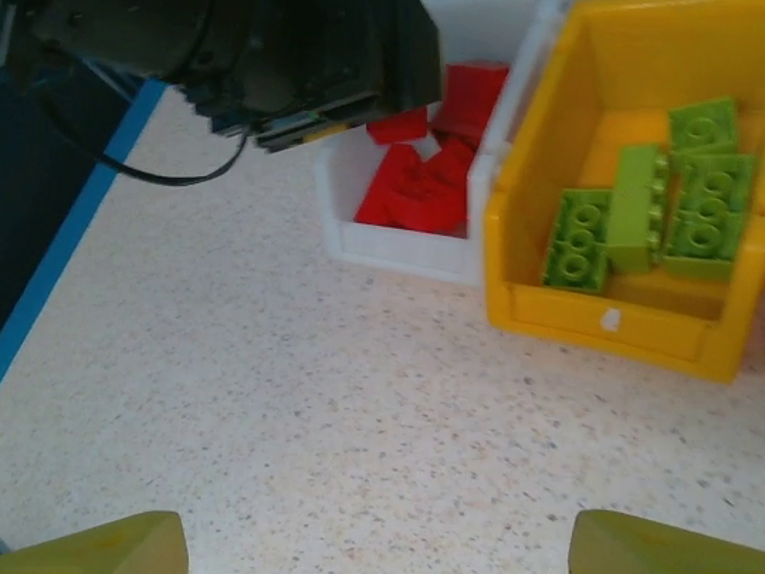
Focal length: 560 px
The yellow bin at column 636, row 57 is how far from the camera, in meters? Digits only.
0.307
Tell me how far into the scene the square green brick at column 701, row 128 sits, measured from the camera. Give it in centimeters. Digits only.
29.9
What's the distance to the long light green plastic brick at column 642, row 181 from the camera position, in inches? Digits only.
11.5
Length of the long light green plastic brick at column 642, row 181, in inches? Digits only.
2.7
